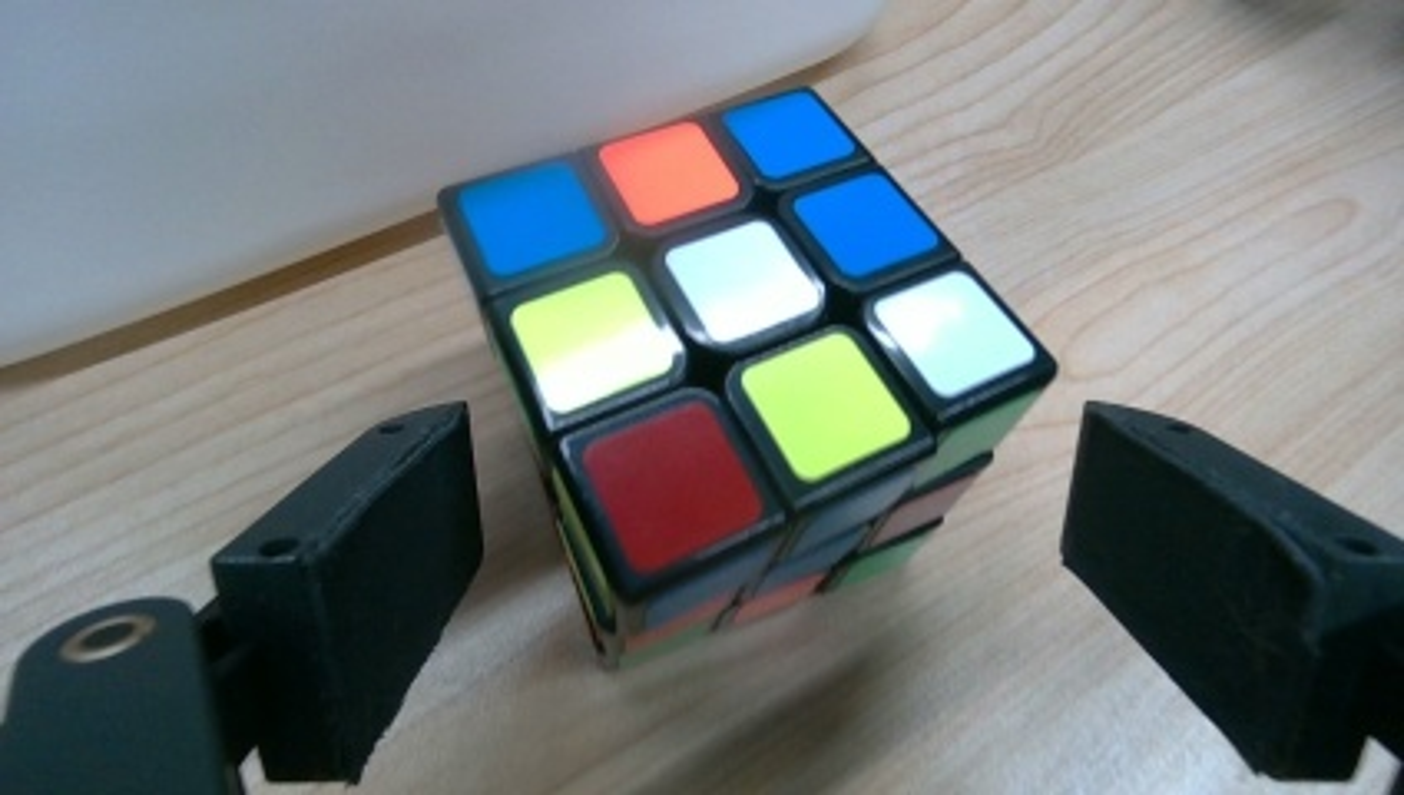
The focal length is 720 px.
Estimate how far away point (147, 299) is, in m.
0.128
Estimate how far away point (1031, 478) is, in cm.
13.9
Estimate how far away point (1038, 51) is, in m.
0.205
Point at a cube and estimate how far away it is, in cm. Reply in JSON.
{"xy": [746, 356], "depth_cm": 8.1}
